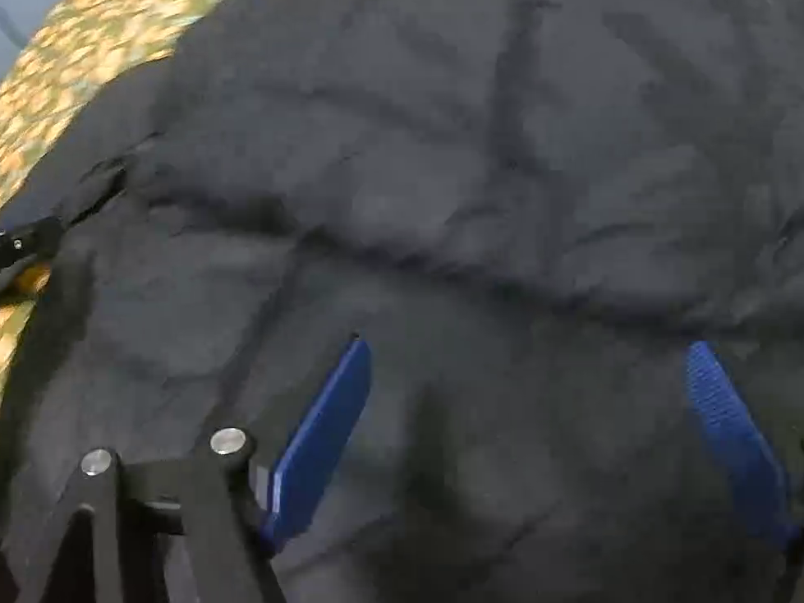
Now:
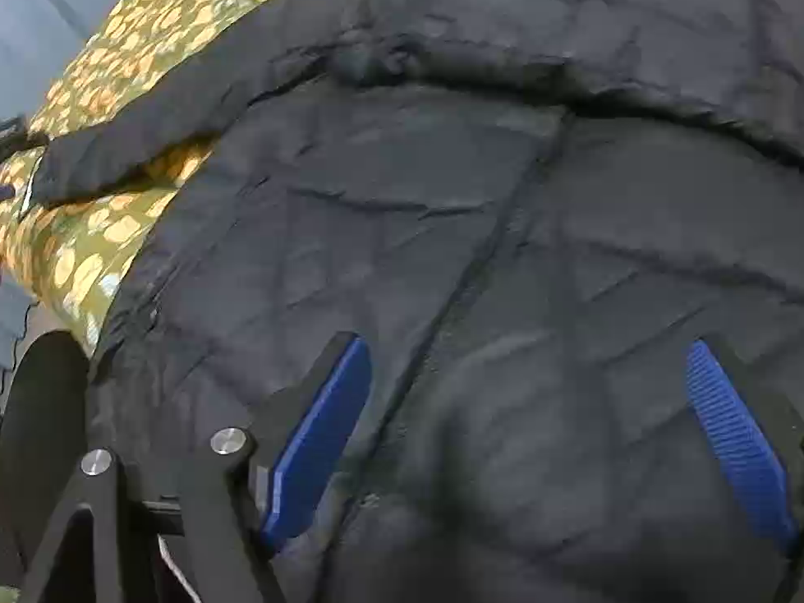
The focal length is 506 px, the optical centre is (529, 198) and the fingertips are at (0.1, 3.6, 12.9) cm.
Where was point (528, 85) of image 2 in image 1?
[258, 216]
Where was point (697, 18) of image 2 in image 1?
[433, 109]
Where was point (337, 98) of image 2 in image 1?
[134, 218]
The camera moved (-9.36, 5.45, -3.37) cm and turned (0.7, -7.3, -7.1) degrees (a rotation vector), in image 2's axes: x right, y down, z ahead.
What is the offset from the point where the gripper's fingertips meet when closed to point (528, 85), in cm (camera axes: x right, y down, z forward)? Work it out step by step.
In image 1: (258, 216)
Lens distortion: too large to triangulate
Estimated depth ≈ 24.7 cm
Right of the camera = (x - centre x) · depth / focal length = (528 - 529) · 24.7 / 506 = 0.0 cm
Down from the camera = (y - centre y) · depth / focal length = (85 - 198) · 24.7 / 506 = -5.5 cm
From the fingertips = (right, down, depth) - fingertips = (0.0, -5.5, 24.7) - (0.1, 3.6, 12.9) = (-0.1, -9.1, 11.8) cm
Between the fingers? no
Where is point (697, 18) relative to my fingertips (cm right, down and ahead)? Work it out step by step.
In image 1: (433, 109)
Lens distortion: too large to triangulate
Estimated depth ≈ 23.4 cm
Right of the camera ≈ 8.5 cm
Down from the camera ≈ -9.1 cm
From the fingertips = (right, down, depth) - fingertips = (8.5, -9.1, 23.4) - (0.1, 3.6, 12.9) = (8.4, -12.7, 10.5) cm
Between the fingers? no
